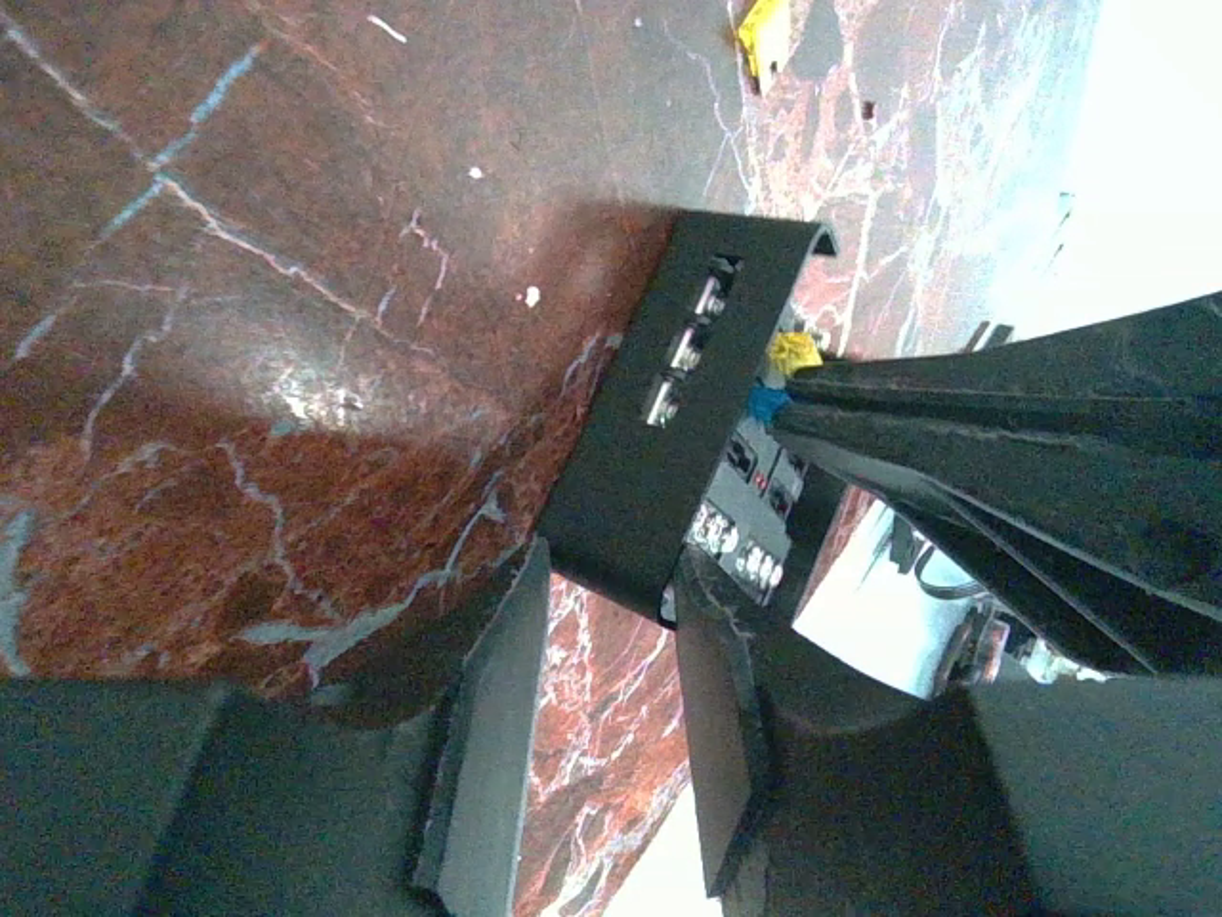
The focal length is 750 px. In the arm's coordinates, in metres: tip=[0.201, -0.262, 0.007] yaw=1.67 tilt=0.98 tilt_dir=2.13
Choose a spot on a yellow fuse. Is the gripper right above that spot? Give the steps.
Yellow fuse: at (770, 46)
Where the gripper would land: (581, 550)
Offset right in the picture: about 0.083 m
Offset up in the picture: about 0.089 m
Picture right, in the arm's axes = (cos(yaw), sin(yaw)) = (cos(1.67), sin(1.67)) = (-0.099, 0.995)
Picture up, in the arm's axes = (-sin(yaw), cos(yaw)) = (-0.995, -0.099)
Move = offset right * picture right + offset up * picture up = 0.083 * (-0.099, 0.995) + 0.089 * (-0.995, -0.099) = (-0.097, 0.074) m
New position = tip + move = (0.201, -0.262) + (-0.097, 0.074) = (0.104, -0.188) m
Distance to move = sqrt((-0.097)^2 + 0.074^2) = 0.122 m
Lined up (within 0.02 m)? 0.122 >= 0.02, so no
